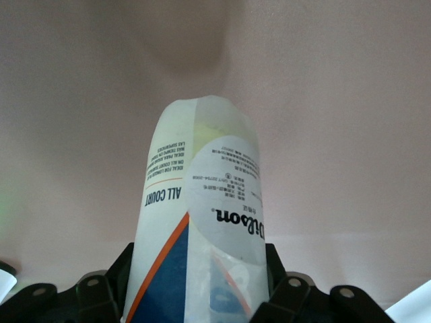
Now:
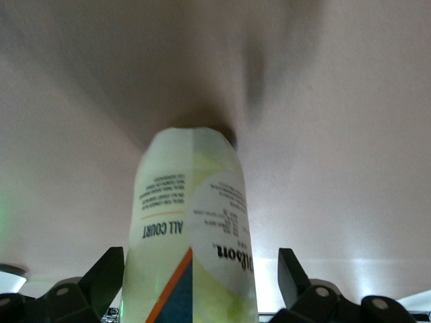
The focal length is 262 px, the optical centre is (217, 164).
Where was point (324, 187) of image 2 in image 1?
[319, 124]
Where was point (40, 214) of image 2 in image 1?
[56, 171]
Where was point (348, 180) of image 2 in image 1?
[339, 114]
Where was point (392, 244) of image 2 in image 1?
[384, 207]
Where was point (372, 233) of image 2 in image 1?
[364, 190]
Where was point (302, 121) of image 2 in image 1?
[300, 42]
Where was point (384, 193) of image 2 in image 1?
[370, 132]
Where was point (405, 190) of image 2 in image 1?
[387, 128]
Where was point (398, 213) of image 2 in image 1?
[385, 160]
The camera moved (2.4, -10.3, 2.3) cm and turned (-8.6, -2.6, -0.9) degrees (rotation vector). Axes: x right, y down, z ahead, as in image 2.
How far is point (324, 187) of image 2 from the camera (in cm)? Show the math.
Match in image 1: (319, 124)
Lens distortion: small
Corrected for the turn = (319, 124) rotated by (8.6, 2.6, 0.9) degrees = (338, 83)
Parallax in y = 83 - 187 = -104 px
Pixels from centre = 83 - 164 = -81 px
Depth = (focal length · move down - pixels from centre · move ahead) / parallax = (262 · (-10.3) - (-81) · 2.3) / (-104) = (-2698.6 - (-186.3)) / (-104) = -2512.3 / (-104) = 24.2 cm
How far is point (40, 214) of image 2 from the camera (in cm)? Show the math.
Match in image 1: (56, 171)
Lens distortion: small
Corrected for the turn = (56, 171) rotated by (8.6, 2.6, 0.9) degrees = (71, 129)
Parallax in y = 129 - 214 = -85 px
Pixels from centre = 129 - 164 = -35 px
Depth = (focal length · move down - pixels from centre · move ahead) / parallax = (262 · (-10.3) - (-35) · 2.3) / (-85) = (-2698.6 - (-80.5)) / (-85) = -2618.1 / (-85) = 30.8 cm
